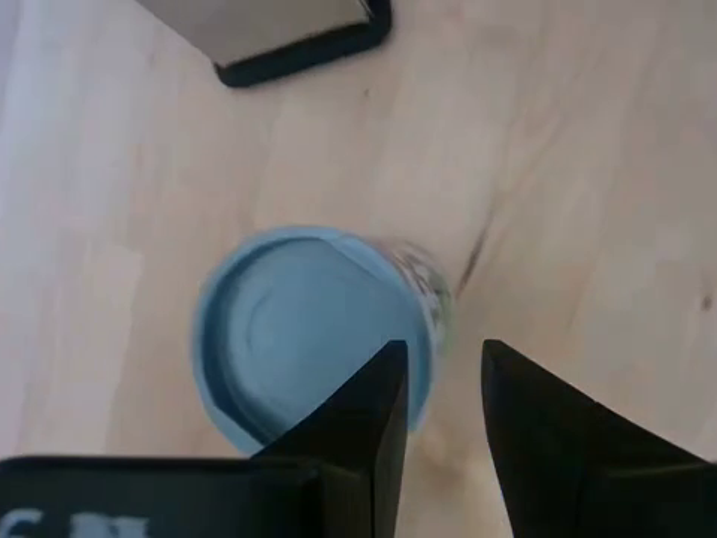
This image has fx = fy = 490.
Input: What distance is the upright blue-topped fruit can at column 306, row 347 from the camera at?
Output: 12.4 centimeters
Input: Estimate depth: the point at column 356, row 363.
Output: 12.2 centimeters
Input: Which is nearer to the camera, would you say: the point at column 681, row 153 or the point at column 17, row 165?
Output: the point at column 681, row 153
